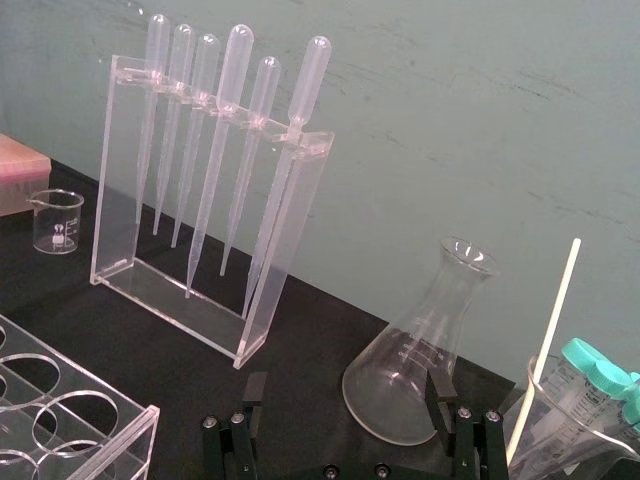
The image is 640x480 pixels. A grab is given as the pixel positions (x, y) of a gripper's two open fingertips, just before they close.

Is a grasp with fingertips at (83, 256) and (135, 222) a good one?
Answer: No

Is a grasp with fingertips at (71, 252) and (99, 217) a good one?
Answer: No

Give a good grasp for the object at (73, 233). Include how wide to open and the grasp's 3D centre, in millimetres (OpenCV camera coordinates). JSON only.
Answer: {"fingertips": [[14, 225], [94, 228]], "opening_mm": 62, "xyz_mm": [-246, -18, 359]}

